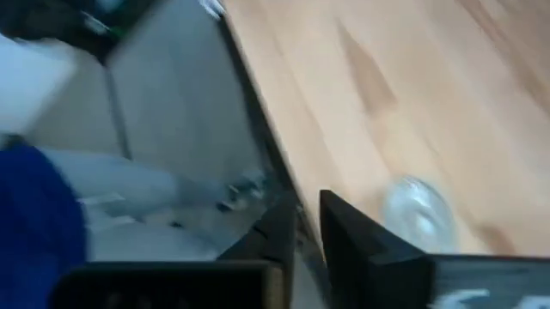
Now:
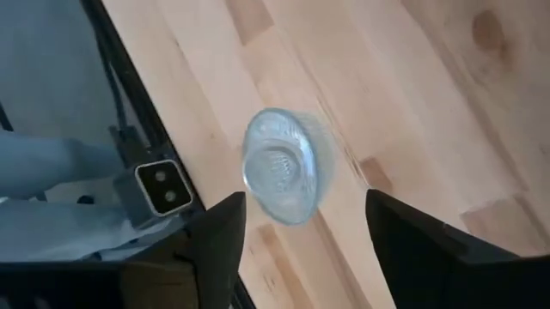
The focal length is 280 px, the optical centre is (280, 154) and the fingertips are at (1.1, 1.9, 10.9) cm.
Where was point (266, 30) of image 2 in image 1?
[390, 108]
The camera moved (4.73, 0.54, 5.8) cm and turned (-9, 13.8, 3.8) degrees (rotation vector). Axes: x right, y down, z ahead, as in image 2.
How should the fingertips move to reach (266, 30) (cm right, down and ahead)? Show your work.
In image 1: (390, 108)
Lens distortion: small
With the camera's turn undone = (390, 108) rotated by (9, -13.8, -3.8) degrees = (316, 60)
Shift in x = 316 - 266 = 50 px
Pixels from centre = 316 - 280 = 36 px
Depth = (focal length * move right - pixels from centre * move ahead) / shift = (280 * 4.73 - 36 * 5.8) / 50 = (1324.4 - 208.8) / 50 = 1115.6 / 50 = 22.3 cm
Right of the camera = (x - centre x) * depth / focal length = (266 - 280) * 22.3 / 280 = -1.1 cm
Down from the camera = (y - centre y) * depth / focal length = (30 - 154) * 22.3 / 280 = -9.9 cm
Offset = (right, down, depth) - fingertips = (-1.1, -9.9, 22.3) - (1.1, 1.9, 10.9) = (-2.2, -11.8, 11.4) cm
Is that point where the fingertips would close? no
